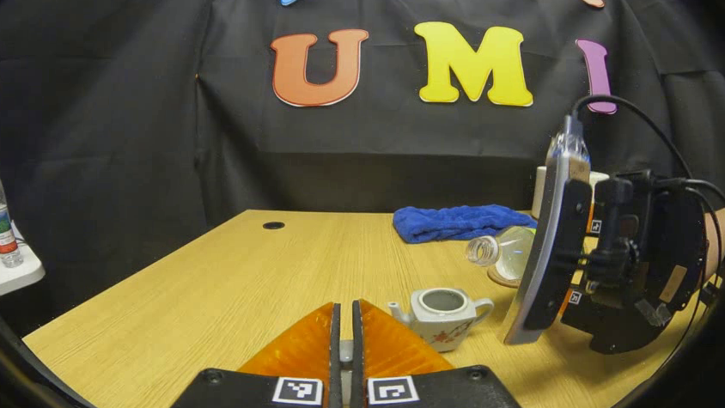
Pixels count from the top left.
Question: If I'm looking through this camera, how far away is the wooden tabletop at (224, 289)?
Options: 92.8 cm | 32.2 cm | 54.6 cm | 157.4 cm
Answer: 32.2 cm

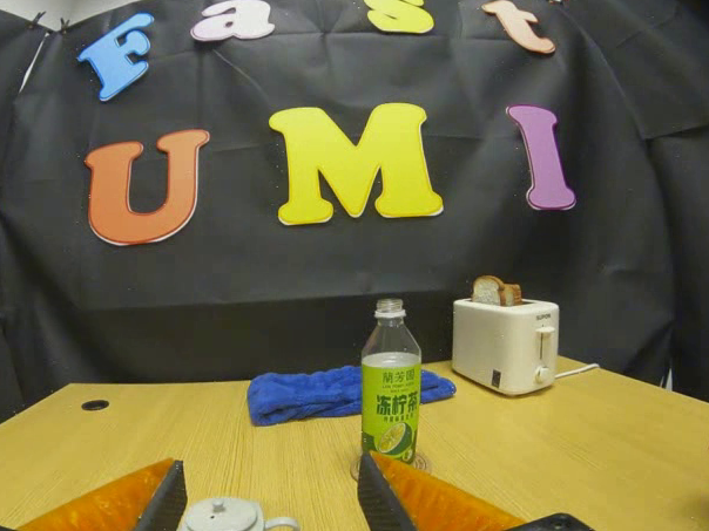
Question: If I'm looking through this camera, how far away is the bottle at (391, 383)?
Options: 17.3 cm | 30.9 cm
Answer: 30.9 cm

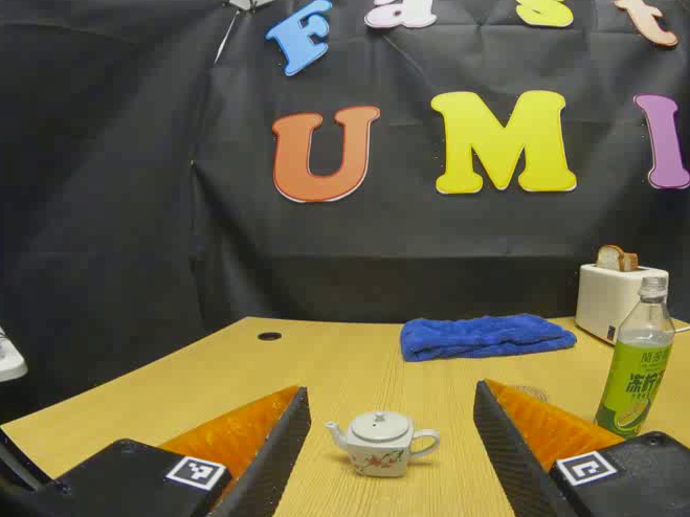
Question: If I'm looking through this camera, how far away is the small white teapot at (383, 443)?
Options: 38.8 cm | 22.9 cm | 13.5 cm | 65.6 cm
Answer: 22.9 cm

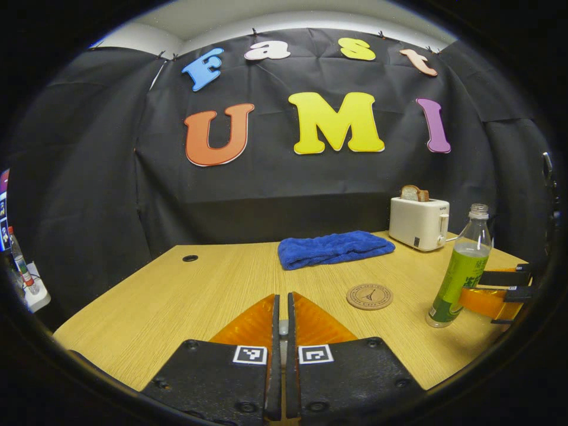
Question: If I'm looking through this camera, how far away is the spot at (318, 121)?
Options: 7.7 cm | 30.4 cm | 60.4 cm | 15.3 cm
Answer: 60.4 cm

